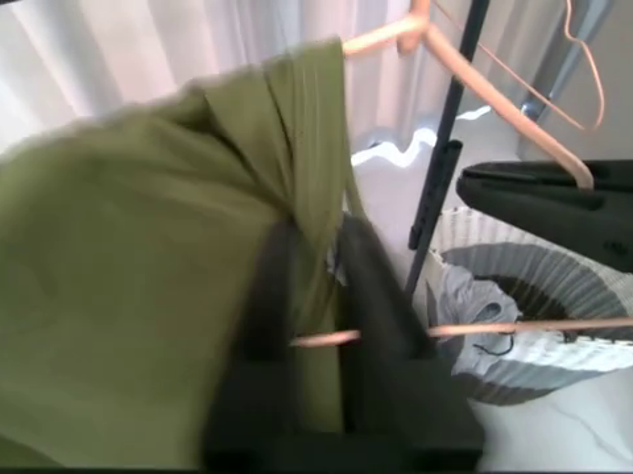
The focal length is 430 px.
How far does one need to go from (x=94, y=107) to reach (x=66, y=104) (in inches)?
2.71

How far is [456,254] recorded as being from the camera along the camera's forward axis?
114.7 cm

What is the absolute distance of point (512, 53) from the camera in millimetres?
1716

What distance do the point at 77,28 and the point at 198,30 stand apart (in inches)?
11.75

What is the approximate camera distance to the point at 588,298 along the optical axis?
1.103 m

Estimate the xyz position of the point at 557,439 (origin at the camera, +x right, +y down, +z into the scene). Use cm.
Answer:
(61.6, 52.2, 114.8)

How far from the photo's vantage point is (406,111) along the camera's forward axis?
1662 mm

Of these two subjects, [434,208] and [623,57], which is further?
[623,57]

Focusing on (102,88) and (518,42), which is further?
(518,42)

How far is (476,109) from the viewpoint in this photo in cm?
192.2

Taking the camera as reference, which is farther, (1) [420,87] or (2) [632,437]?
(1) [420,87]

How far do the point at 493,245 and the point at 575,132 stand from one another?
740 millimetres

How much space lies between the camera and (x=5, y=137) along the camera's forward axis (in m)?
1.075

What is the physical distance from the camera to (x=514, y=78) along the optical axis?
68.58 inches

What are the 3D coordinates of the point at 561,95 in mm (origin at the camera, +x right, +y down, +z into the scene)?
(850, -496, 1568)

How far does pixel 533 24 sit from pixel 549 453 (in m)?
1.430

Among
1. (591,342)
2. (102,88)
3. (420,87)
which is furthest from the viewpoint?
(420,87)

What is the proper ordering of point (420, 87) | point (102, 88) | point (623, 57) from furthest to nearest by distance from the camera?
point (420, 87), point (623, 57), point (102, 88)

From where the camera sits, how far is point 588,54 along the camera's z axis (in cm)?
134.0

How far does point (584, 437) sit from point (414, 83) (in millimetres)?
1186

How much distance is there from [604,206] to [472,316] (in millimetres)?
606

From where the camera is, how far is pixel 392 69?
4.947ft

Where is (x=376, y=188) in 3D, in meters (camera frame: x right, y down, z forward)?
(0.227, -0.184, 1.682)
